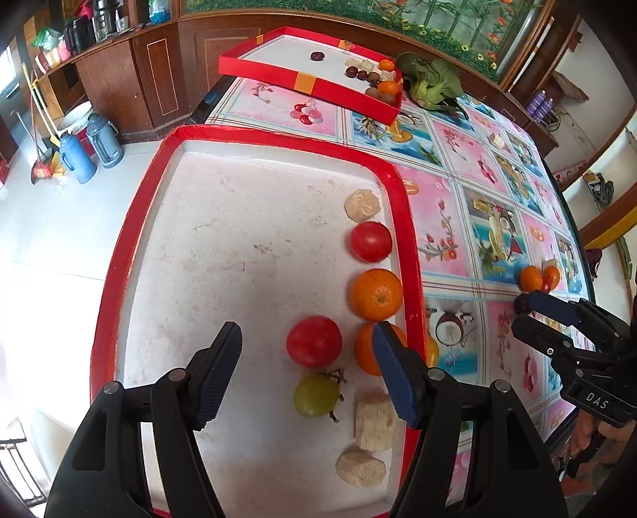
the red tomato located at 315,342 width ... 3.2 cm
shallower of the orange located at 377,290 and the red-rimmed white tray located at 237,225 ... the orange
